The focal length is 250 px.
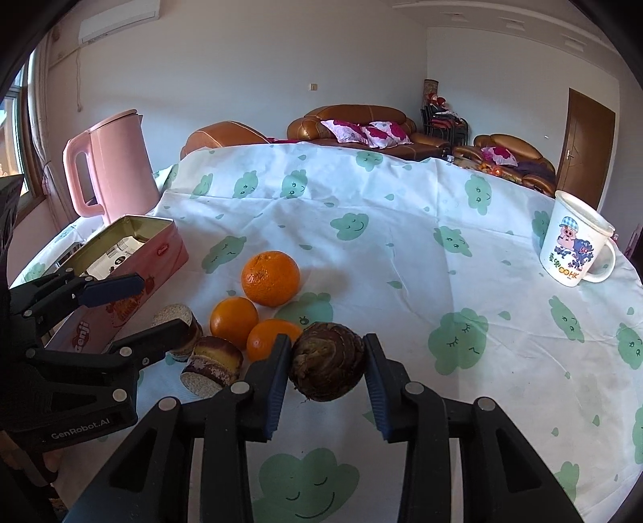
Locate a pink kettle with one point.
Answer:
(114, 165)

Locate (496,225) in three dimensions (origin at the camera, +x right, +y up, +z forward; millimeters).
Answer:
(248, 75, 288)

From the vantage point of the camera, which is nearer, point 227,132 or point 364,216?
point 364,216

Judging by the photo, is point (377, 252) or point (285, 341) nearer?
point (285, 341)

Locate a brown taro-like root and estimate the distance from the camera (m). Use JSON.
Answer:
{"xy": [327, 361], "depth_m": 0.098}

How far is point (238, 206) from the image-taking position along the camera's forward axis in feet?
1.135

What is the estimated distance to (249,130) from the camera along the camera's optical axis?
118.9 cm

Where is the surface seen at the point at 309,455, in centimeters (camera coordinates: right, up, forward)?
(-0.8, -9.6, 10.9)

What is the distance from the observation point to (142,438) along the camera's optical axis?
0.043 m

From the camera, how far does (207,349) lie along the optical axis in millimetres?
128

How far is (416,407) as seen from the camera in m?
0.064

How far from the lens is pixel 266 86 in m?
1.969

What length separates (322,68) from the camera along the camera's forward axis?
2.156 metres

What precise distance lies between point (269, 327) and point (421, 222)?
0.244 meters

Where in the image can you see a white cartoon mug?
[574, 241]

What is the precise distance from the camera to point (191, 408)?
0.064 metres

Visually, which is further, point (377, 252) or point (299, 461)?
point (377, 252)

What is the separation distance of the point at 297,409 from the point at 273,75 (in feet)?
9.545

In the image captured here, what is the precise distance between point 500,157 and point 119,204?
3612mm

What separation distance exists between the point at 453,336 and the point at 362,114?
3169 millimetres
